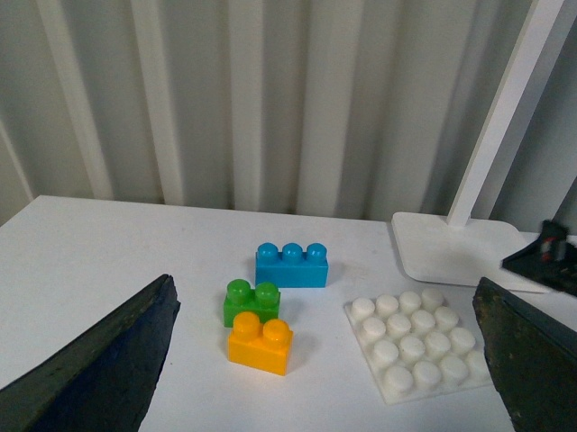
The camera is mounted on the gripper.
Prompt: From the camera's point of view, is the spot at pixel (273, 154) or the spot at pixel (418, 377) farther away?
Response: The spot at pixel (273, 154)

Prompt: Can you tell how far the spot at pixel (448, 108) is from the camera?
Response: 0.580 m

Prompt: If I'm looking through this camera, how far away is the spot at pixel (559, 78)?
Response: 0.569 m

Prompt: Which one's further back, the spot at pixel (228, 274) or the spot at pixel (61, 130)?
Response: The spot at pixel (61, 130)

Prompt: What's the camera's distance to the spot at pixel (410, 348)?
Response: 0.391 m

